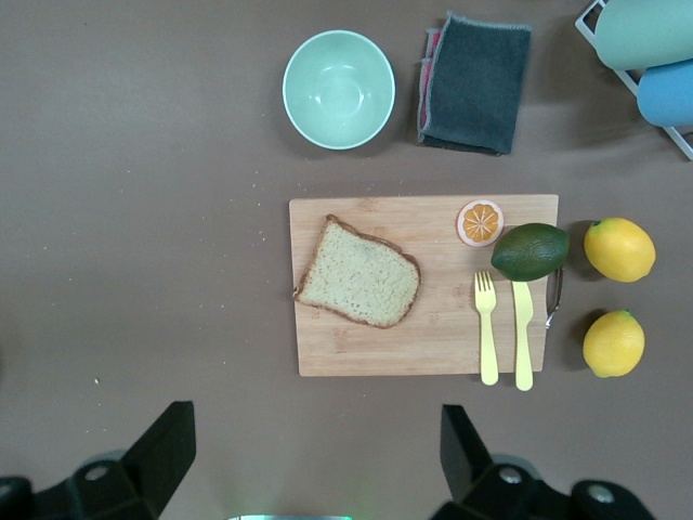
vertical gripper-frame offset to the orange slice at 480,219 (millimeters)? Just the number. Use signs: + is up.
71
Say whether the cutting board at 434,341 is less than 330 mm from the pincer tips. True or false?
false
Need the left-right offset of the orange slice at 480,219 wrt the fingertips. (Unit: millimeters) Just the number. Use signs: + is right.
175
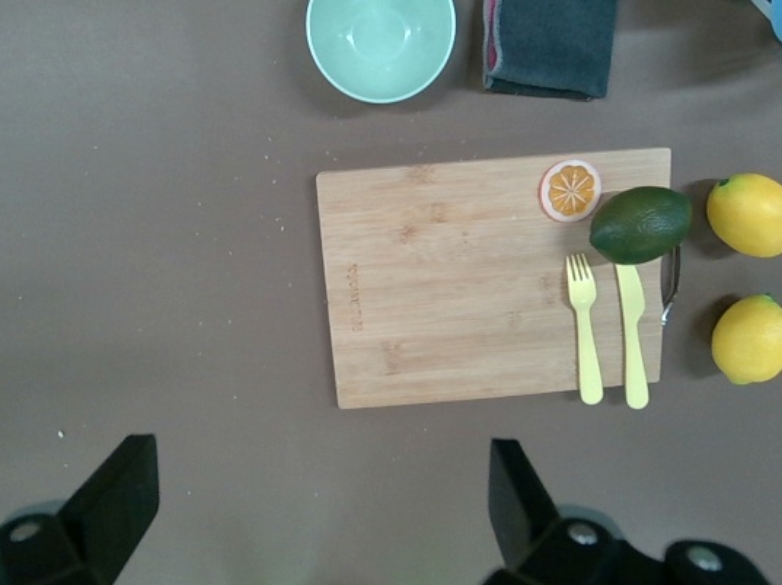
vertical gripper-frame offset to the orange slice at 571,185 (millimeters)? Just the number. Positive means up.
75
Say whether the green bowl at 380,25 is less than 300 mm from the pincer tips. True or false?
false
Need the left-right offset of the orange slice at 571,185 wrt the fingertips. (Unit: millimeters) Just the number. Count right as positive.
204
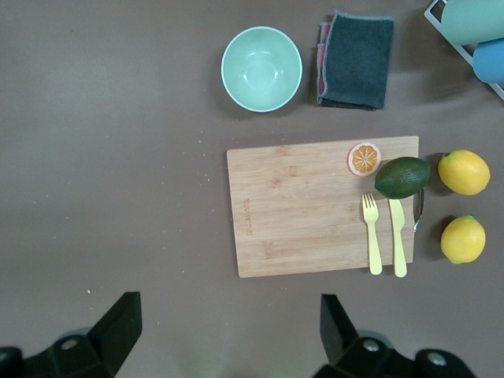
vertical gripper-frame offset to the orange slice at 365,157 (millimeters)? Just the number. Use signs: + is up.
75
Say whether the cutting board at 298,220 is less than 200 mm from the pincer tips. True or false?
false
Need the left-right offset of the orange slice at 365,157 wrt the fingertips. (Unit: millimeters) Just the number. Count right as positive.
204
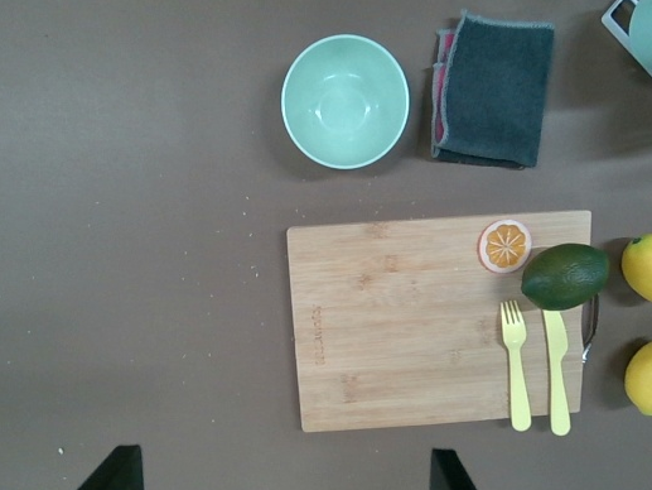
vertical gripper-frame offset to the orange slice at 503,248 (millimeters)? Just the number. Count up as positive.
54
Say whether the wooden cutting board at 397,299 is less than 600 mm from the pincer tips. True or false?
true
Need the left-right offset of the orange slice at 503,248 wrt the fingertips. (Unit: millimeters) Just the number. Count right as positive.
209
